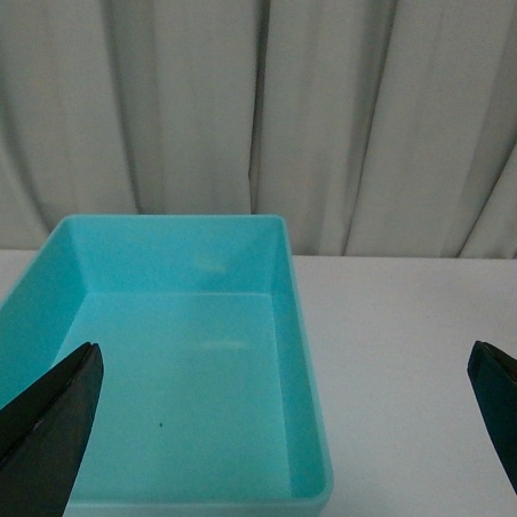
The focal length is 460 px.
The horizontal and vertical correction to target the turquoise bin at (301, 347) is 3.6 centimetres to the right and 14.9 centimetres down.
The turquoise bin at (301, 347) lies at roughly 31.9 centimetres from the camera.
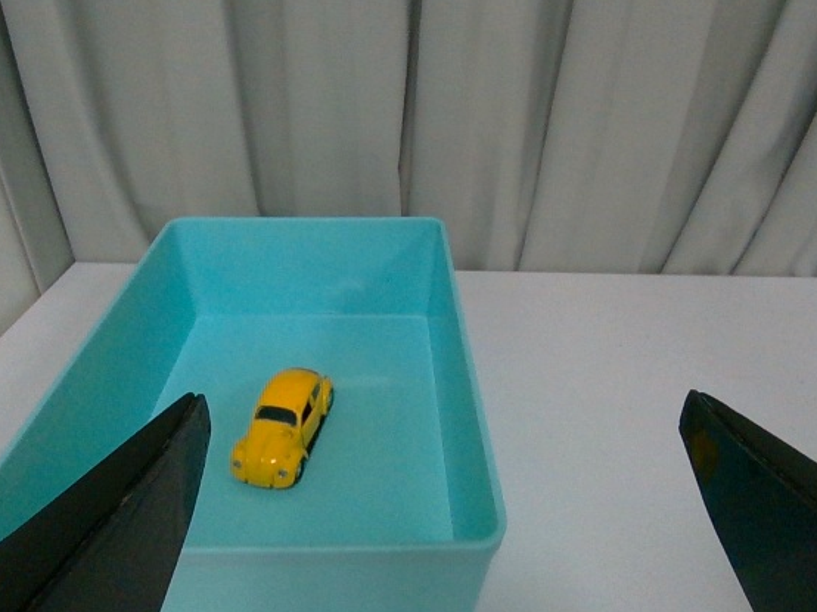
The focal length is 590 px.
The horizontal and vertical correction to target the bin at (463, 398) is 3.7 centimetres to the right and 15.6 centimetres down.
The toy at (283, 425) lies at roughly 37.6 centimetres from the camera.
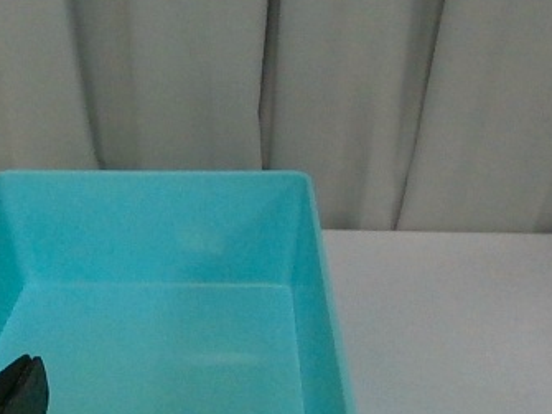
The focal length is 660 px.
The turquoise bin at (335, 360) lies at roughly 31.5 centimetres from the camera.
